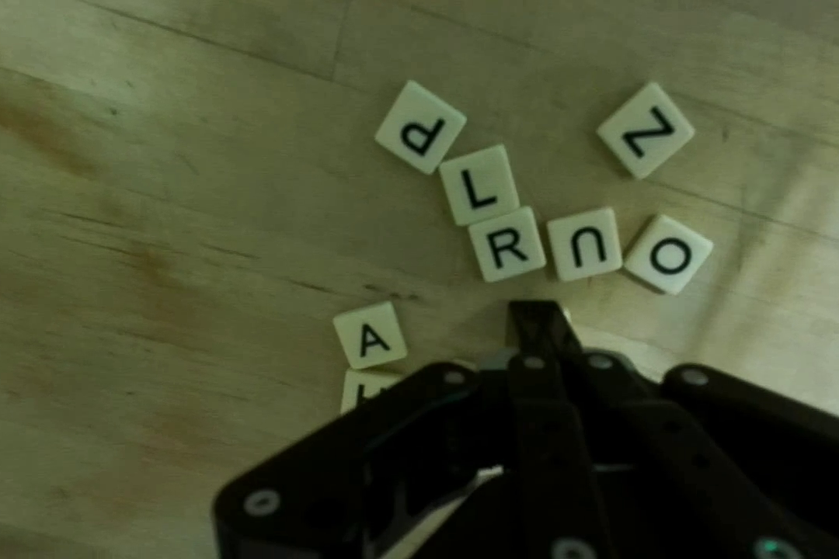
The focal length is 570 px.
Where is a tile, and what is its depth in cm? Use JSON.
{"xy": [645, 130], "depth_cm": 15.2}
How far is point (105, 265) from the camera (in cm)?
17.6
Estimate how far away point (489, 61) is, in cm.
15.1
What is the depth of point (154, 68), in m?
0.156
